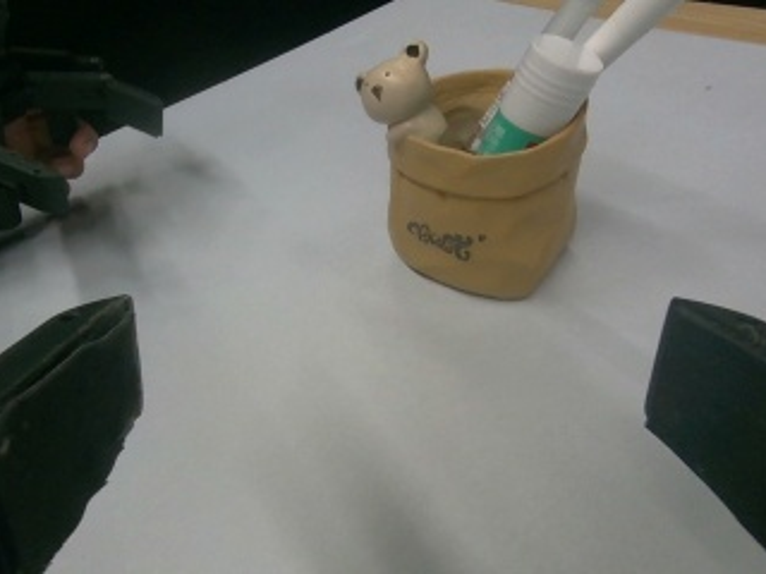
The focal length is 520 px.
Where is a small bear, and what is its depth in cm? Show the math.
Location: (393, 84)
Endpoints: (366, 109), (432, 89)
Size in pixels = sqrt((432 - 366)^2 + (109 - 89)^2) = 69 px
Real size ≈ 2.6 cm
Depth = focal length * real size / size in pixels = 520 * 2.6 / 69 = 19.6 cm
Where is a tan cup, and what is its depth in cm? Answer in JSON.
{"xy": [482, 209], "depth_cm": 20.0}
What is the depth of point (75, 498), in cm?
7.0
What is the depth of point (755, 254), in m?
0.219
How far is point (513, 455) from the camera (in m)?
0.183
